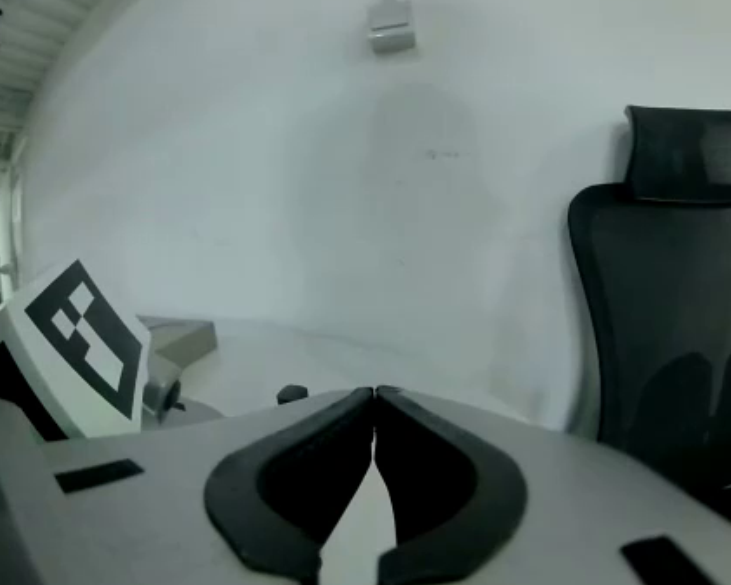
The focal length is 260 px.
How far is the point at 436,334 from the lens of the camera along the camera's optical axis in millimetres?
475

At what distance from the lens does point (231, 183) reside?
0.511m

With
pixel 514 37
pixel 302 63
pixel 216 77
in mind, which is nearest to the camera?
pixel 514 37

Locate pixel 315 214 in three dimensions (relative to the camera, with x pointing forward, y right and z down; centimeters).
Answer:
(47.9, -9.7, -14.7)

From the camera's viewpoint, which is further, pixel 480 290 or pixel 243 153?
pixel 243 153

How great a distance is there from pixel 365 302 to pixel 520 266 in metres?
0.286

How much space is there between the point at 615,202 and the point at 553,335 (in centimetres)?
25.8

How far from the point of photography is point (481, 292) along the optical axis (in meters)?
0.437

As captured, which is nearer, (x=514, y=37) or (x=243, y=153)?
(x=514, y=37)

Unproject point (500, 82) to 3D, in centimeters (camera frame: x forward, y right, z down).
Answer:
(33.5, 23.9, -36.3)

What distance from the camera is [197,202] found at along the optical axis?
1.799 ft

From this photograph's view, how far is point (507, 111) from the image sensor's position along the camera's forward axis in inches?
13.67

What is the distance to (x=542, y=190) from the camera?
1.207 feet

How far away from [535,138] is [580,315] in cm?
33.2

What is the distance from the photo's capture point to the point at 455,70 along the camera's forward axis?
34.8 centimetres

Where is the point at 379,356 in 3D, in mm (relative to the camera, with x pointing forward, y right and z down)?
(406, 21, 100)

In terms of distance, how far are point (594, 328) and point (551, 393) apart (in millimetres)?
192

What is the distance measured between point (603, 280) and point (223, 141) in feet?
2.584

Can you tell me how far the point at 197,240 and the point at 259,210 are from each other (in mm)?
205

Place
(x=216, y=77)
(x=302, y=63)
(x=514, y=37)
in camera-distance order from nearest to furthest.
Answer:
(x=514, y=37)
(x=302, y=63)
(x=216, y=77)

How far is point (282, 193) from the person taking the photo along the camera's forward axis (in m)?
0.486

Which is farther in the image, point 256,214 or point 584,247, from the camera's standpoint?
point 256,214

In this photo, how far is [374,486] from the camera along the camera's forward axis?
7.62 inches
